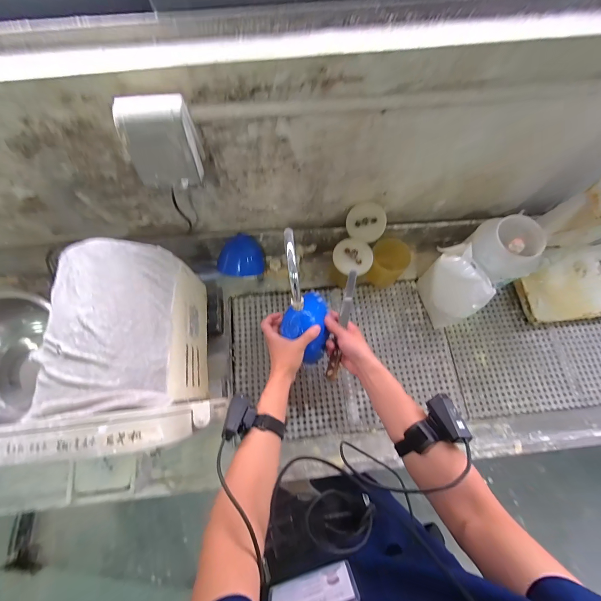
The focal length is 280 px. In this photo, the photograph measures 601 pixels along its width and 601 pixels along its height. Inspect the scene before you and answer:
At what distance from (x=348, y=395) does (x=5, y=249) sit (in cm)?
99.6

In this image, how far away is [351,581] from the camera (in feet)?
1.070

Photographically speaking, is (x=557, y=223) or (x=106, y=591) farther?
(x=106, y=591)

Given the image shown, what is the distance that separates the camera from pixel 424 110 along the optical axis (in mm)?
513

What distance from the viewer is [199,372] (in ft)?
1.972

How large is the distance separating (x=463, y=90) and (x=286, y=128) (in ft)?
1.029

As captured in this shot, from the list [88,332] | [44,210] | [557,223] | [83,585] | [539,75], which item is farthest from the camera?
[83,585]

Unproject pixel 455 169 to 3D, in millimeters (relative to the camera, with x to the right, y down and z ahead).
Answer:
(388, -329, 701)

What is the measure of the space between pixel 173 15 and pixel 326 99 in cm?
24.6

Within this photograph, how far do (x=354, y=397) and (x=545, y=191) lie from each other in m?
0.887

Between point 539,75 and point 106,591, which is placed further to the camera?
point 106,591

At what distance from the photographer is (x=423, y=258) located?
2.907 ft

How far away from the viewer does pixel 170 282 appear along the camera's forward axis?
52.6cm

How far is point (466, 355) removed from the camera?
76.7cm

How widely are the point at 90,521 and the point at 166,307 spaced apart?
132.1 cm

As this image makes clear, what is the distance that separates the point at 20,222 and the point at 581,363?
1.500 m

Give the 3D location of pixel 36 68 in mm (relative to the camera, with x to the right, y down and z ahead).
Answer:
(-385, -338, 406)

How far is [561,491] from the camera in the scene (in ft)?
4.907

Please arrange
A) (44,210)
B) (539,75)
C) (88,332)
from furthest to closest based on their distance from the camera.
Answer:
(44,210) > (539,75) > (88,332)

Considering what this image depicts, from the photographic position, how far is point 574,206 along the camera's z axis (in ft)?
2.307

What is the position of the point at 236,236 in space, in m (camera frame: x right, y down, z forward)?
(-0.165, -0.165, 0.723)

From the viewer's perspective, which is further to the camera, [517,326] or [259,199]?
[517,326]

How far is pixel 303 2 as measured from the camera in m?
0.398
